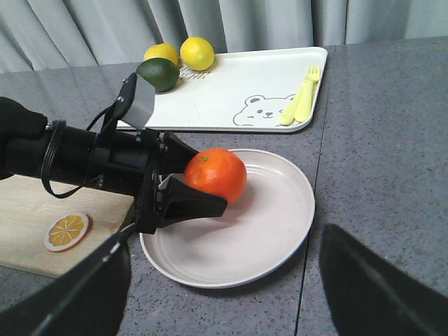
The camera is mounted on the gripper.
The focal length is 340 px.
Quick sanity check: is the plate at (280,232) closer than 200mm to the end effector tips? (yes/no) No.
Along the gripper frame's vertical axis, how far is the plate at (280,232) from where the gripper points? Down 129mm.
